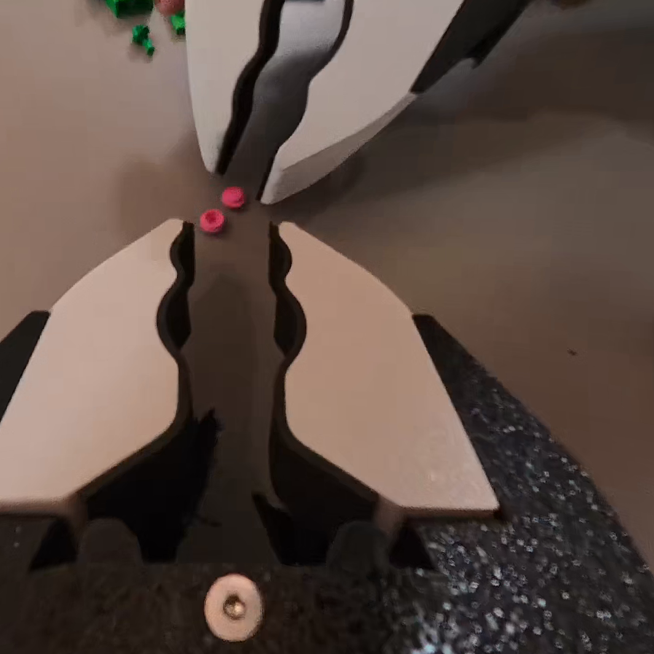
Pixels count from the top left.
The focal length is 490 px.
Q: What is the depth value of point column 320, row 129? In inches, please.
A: About 5.2 inches.
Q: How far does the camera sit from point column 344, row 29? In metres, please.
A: It's roughly 0.125 metres from the lens.
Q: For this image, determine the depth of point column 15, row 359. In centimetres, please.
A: Looks like 7.6 centimetres.
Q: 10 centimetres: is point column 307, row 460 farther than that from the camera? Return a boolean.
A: false
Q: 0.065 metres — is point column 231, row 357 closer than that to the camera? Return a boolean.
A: false
